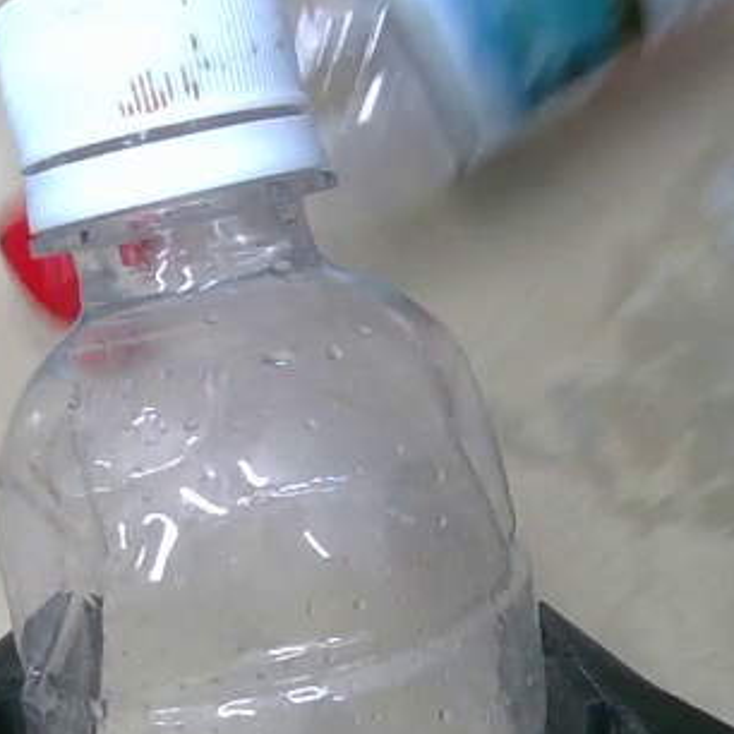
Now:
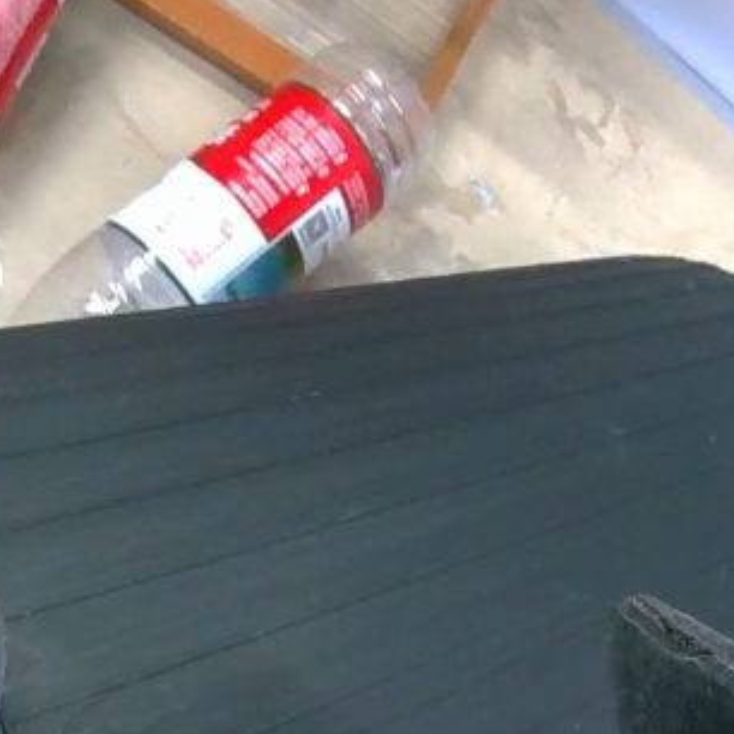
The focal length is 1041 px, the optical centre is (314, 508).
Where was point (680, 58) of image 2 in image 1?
out of view
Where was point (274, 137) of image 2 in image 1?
out of view
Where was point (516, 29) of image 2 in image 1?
out of view
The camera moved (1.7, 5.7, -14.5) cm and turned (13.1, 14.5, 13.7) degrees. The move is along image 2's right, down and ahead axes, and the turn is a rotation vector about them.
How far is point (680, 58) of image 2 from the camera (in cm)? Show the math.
Match in image 1: out of view, so can't triangulate
Depth by eye ≈ 55.2 cm
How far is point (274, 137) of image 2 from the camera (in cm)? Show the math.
Match in image 1: out of view, so can't triangulate
Depth by eye ≈ 37.8 cm
